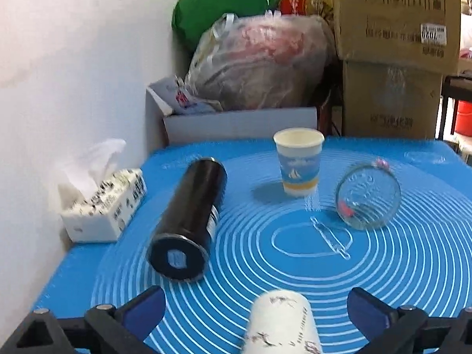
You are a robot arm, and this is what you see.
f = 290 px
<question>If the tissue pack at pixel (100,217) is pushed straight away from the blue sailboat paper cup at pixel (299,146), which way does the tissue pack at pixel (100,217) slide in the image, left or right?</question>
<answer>left</answer>
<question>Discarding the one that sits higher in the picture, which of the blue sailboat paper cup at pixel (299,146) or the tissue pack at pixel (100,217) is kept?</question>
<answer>the tissue pack</answer>
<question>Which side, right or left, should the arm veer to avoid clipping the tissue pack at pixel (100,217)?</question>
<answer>right</answer>
